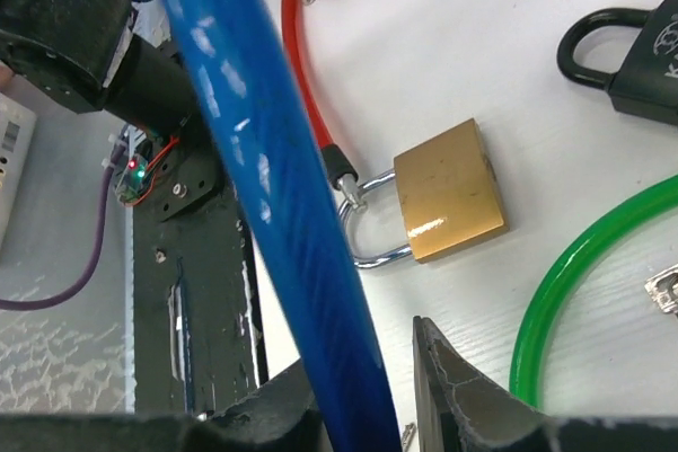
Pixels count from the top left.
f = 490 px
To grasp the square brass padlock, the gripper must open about 5.1 cm.
